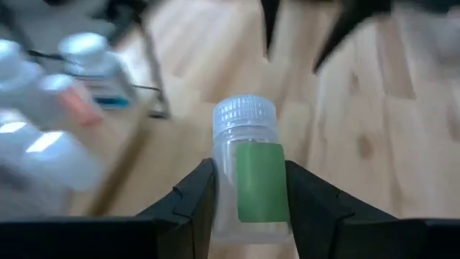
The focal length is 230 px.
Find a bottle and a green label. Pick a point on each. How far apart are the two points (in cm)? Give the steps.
Bottle: at (251, 216), depth ≈ 8.6 cm
Green label: at (261, 169), depth ≈ 9.2 cm
Difference in the image plane ≈ 1.7 cm
Depth difference = 9.2 - 8.6 = 0.6 cm
Straight-line distance = sqrt(difference in the image plane^2 + depth difference^2) = sqrt(1.7^2 + 0.6^2) = 1.8 cm
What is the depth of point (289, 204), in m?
0.092
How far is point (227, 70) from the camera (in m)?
0.406
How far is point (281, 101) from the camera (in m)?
0.351
